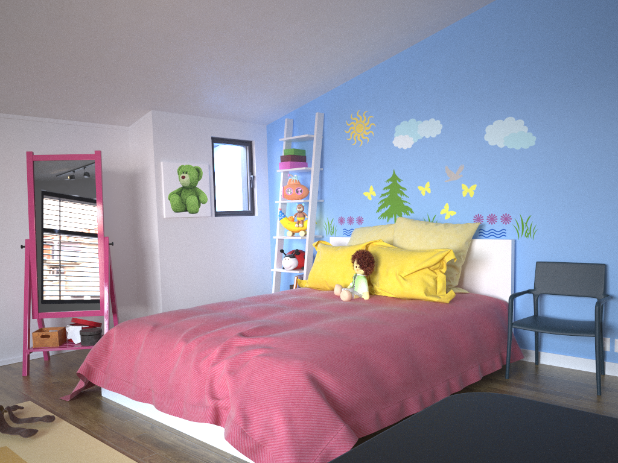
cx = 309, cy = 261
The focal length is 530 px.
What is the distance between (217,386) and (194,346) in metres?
0.35

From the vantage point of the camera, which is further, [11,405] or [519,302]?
[519,302]

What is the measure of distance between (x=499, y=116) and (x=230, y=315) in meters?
2.18

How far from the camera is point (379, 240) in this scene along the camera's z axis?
12.0 ft

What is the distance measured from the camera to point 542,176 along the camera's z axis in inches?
133

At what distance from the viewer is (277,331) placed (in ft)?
8.44

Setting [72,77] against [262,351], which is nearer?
[262,351]

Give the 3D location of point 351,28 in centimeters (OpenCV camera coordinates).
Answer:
(28, -151, 347)

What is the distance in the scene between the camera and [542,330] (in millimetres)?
3038

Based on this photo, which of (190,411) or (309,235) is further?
(309,235)

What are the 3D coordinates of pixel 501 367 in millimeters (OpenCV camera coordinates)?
(1127, 625, 3132)

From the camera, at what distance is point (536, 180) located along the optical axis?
11.2 feet

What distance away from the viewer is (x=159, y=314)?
3.09 m

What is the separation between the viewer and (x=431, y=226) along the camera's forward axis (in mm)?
3644

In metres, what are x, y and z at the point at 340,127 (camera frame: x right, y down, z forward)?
(0.26, -1.11, 4.43)

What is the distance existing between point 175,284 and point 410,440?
12.9 feet

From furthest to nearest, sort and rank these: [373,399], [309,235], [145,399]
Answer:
[309,235] → [145,399] → [373,399]

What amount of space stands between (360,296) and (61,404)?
183 centimetres

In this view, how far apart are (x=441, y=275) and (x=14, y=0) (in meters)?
2.68

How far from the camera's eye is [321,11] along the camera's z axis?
10.5 feet

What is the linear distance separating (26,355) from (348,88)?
3089 millimetres

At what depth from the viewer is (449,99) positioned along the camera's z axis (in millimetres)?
3752

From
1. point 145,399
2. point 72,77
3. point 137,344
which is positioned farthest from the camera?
point 72,77
